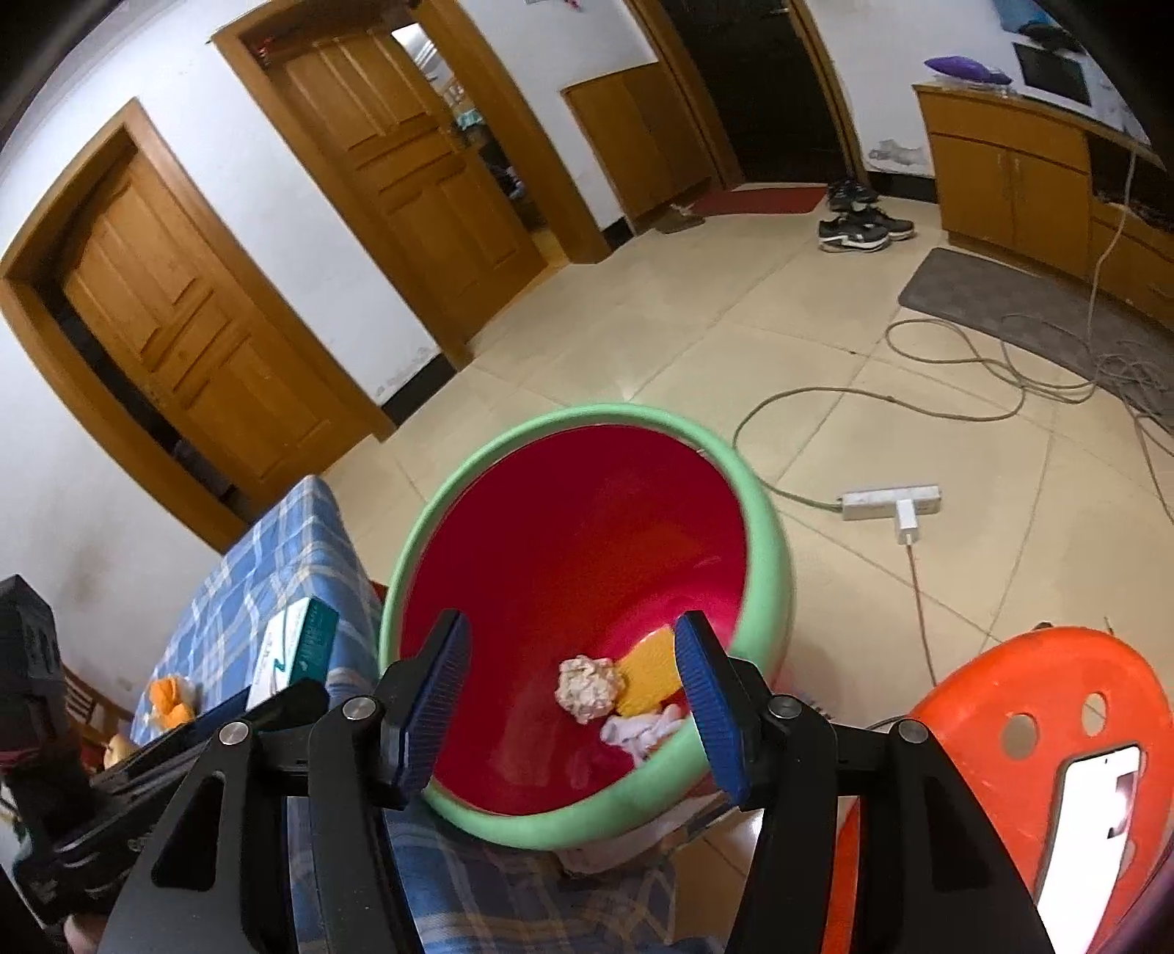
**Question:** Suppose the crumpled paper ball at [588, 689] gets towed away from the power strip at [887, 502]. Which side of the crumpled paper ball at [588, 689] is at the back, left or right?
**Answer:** right

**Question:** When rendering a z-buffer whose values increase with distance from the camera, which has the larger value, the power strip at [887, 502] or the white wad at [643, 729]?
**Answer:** the power strip

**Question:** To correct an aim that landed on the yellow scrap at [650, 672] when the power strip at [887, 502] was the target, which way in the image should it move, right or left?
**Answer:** right

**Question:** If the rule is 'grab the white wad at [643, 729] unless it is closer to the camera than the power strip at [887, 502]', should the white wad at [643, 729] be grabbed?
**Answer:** no

